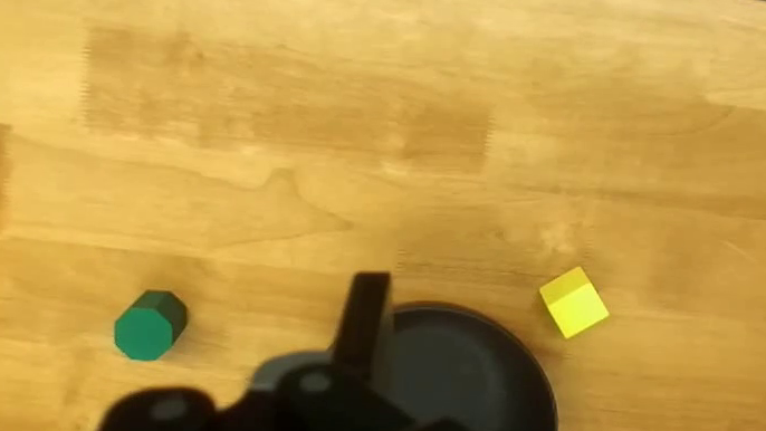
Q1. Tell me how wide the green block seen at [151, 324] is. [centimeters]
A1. 4.8 cm wide.

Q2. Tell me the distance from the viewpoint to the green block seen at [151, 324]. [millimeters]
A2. 538 mm, roughly.

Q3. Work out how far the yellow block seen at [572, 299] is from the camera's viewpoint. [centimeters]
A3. Maybe 55.8 cm.

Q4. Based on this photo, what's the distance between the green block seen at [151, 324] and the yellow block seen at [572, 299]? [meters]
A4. About 0.280 m, straight-line.

